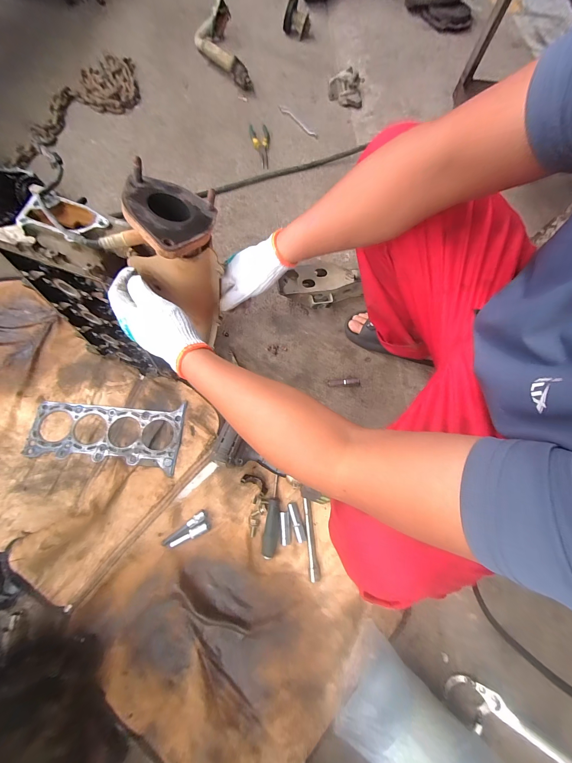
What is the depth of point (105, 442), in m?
0.62
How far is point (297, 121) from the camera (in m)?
1.01
